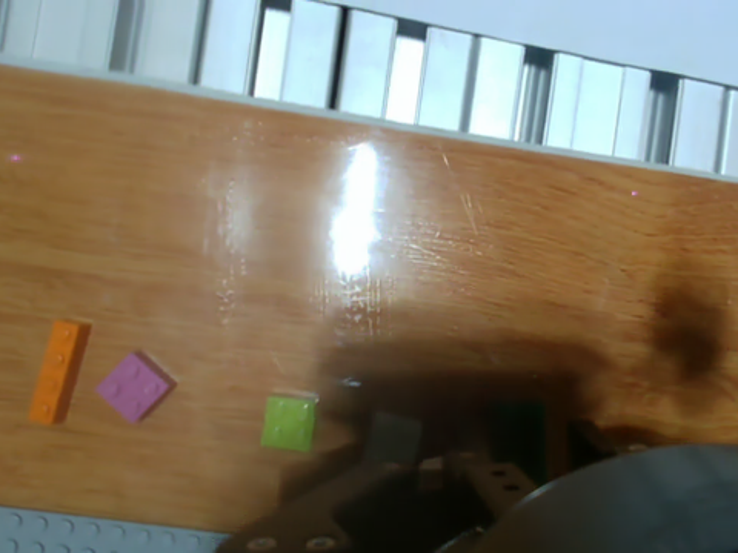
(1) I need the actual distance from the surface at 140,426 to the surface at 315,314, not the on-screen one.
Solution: 6.6 cm
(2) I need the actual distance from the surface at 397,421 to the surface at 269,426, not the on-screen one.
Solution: 4.0 cm
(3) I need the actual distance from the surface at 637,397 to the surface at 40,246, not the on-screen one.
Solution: 20.3 cm
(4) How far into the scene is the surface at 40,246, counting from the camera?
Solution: 23.1 cm
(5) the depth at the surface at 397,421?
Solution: 22.2 cm
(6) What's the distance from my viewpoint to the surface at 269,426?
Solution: 22.0 cm
